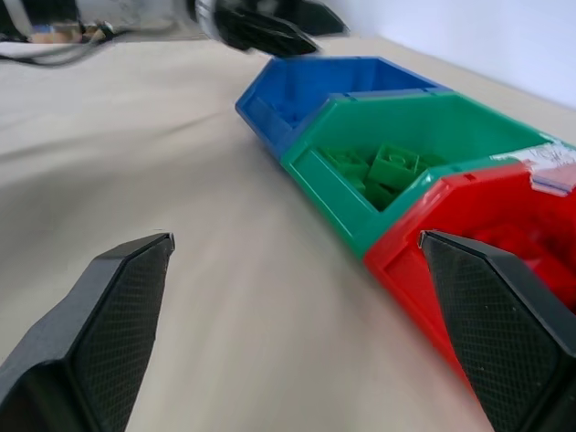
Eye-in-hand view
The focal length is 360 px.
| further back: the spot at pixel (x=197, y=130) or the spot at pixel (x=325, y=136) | the spot at pixel (x=197, y=130) |
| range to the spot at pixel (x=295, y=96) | 390 mm |
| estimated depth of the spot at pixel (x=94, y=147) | 335 mm |
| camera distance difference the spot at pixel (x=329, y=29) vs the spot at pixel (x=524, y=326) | 263 mm |
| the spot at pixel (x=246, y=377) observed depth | 179 mm |
